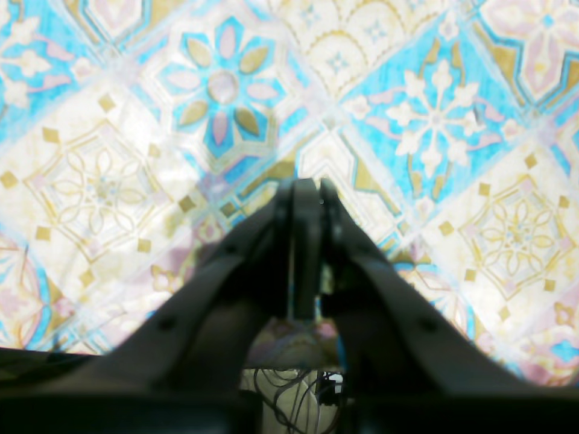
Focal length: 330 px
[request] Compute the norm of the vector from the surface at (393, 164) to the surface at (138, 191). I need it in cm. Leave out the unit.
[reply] 14.5
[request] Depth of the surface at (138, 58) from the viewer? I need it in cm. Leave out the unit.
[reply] 18.1
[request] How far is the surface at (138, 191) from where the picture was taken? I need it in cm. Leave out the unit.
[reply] 18.4
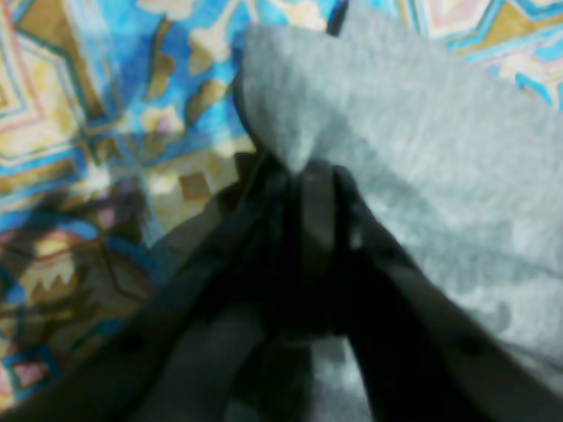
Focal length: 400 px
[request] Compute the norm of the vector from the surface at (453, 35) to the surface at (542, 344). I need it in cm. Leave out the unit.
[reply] 10.8
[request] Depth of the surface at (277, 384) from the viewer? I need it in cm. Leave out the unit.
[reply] 11.2
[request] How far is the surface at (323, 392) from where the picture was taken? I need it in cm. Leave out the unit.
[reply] 11.5
